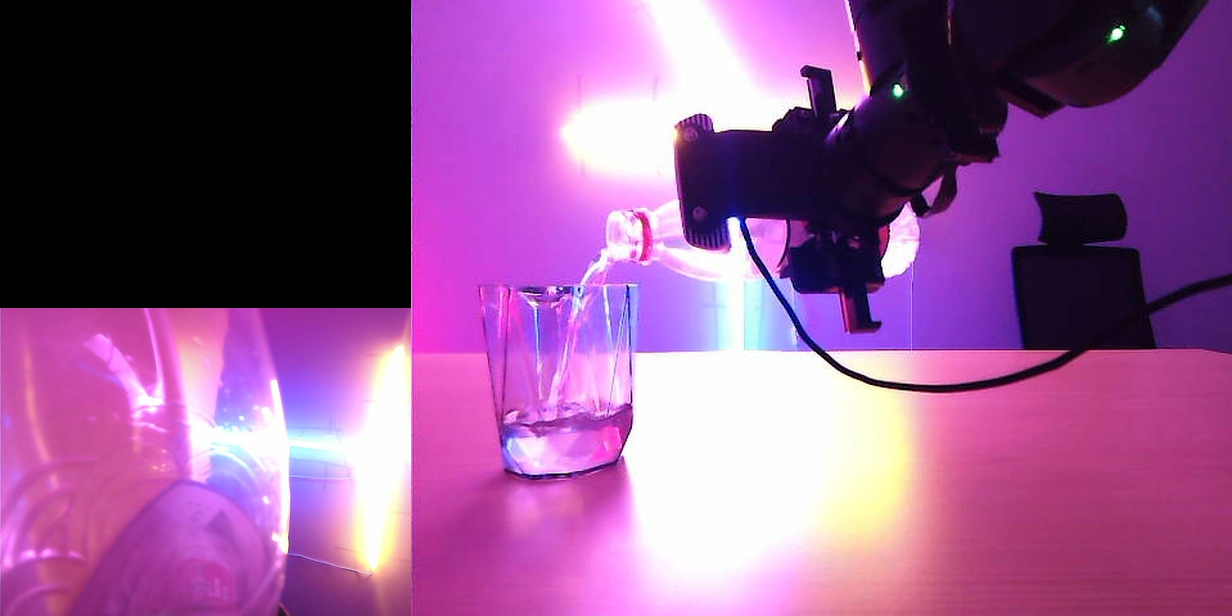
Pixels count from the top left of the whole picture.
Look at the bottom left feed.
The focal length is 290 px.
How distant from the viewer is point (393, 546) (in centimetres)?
148.7

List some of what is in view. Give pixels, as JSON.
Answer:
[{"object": "bottle", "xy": [147, 468]}]

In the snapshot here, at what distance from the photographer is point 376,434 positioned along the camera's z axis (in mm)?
1559

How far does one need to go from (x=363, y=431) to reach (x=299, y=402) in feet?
1.224

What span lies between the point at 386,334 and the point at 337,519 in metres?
1.030

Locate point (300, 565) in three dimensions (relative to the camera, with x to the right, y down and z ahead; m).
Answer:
(0.497, 0.572, 1.603)

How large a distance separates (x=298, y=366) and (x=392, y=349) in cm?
48.3

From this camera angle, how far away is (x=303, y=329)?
1672mm

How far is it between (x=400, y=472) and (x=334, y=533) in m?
0.456

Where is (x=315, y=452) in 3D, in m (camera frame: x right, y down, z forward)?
(0.590, -0.047, 1.632)

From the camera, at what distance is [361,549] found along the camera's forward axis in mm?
1530

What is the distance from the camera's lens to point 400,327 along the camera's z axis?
154.5cm

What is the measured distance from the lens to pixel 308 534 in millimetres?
1606

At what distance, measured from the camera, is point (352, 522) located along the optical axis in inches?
61.20

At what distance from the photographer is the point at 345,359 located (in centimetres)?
161.8
